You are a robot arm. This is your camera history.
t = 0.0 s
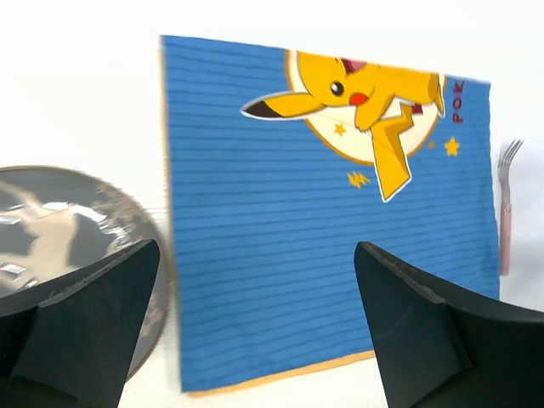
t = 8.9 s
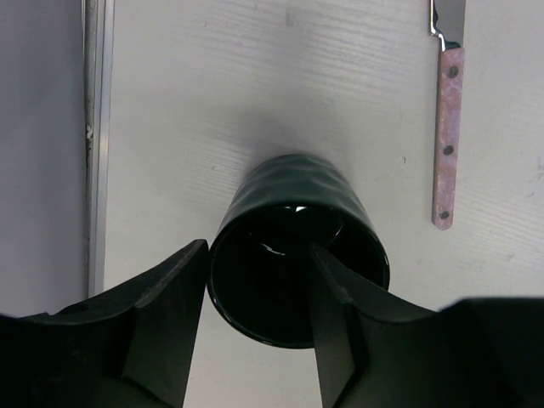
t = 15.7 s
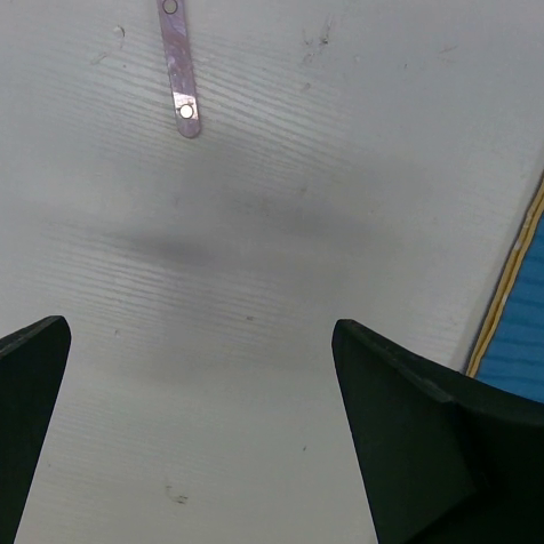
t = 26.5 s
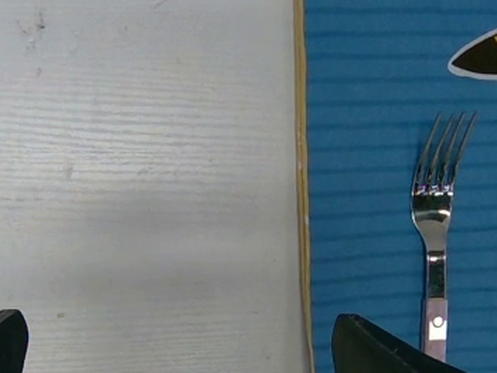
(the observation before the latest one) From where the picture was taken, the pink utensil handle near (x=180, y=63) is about 20.8 cm away.
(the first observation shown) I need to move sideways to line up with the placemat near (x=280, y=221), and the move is 1.9 cm to the right.
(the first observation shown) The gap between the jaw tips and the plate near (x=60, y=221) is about 22.9 cm.
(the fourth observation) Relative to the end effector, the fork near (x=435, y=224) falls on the right.
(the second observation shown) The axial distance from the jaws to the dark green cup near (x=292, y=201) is 1.0 cm.
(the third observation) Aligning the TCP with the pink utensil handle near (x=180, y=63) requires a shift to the left.
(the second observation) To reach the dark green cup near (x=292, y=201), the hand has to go right.
